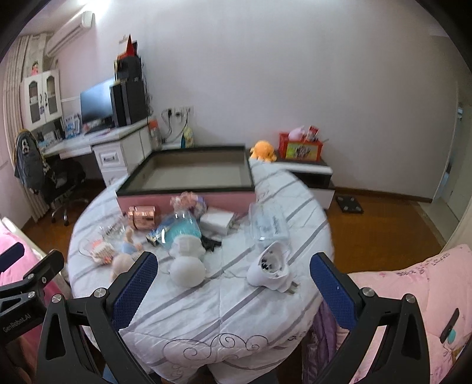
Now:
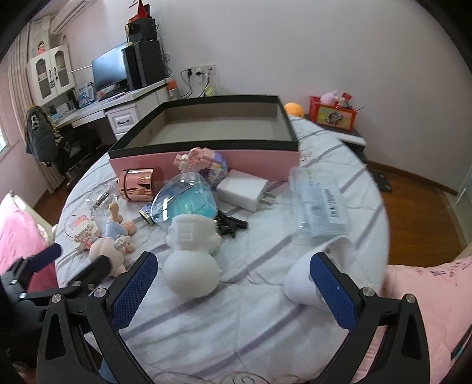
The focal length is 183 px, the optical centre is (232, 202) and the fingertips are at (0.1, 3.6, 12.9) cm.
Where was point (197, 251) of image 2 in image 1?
[192, 256]
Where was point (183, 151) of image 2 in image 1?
[175, 193]
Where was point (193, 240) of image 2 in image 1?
[189, 250]
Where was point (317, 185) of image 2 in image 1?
[267, 215]
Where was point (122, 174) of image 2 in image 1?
[130, 210]
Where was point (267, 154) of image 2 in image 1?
[233, 196]
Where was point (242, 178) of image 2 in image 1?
[216, 212]
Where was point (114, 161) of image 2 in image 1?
[121, 200]
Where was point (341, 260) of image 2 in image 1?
[281, 257]
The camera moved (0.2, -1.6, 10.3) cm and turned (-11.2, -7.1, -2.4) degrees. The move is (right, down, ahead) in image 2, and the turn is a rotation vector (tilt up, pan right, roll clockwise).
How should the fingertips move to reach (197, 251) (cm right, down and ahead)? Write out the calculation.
Same point in image 1: (192, 256)
Lens distortion: small
Without the rotation = (192, 256) rotated by (11.2, 7.1, 2.4) degrees = (215, 217)
Shift in y = 217 - 251 = -34 px
Pixels from centre = 217 - 202 = 15 px
Depth = (focal length * move down - pixels from centre * move ahead) / shift = (183 * (-1.6) - 15 * 10.3) / (-34) = (-292.8 - 154.5) / (-34) = -447.3 / (-34) = 13.2 cm
Right of the camera = (x - centre x) * depth / focal length = (197 - 232) * 13.2 / 183 = -2.5 cm
Down from the camera = (y - centre y) * depth / focal length = (251 - 202) * 13.2 / 183 = 3.5 cm
From the fingertips = (right, down, depth) - fingertips = (-2.5, 3.5, 13.2) - (0.1, 3.6, 12.9) = (-2.6, -0.1, 0.3) cm
Would closing now pinch that exact spot? maybe
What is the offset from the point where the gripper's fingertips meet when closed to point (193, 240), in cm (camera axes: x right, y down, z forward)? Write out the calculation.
Same point in image 1: (189, 250)
Lens distortion: too large to triangulate
Depth ≈ 13.7 cm
Right of the camera = (x - centre x) * depth / focal length = (193 - 232) * 13.7 / 183 = -2.9 cm
Down from the camera = (y - centre y) * depth / focal length = (240 - 202) * 13.7 / 183 = 2.8 cm
From the fingertips = (right, down, depth) - fingertips = (-2.9, 2.8, 13.7) - (0.1, 3.6, 12.9) = (-3.0, -0.8, 0.8) cm
Would closing now pinch that exact spot? maybe
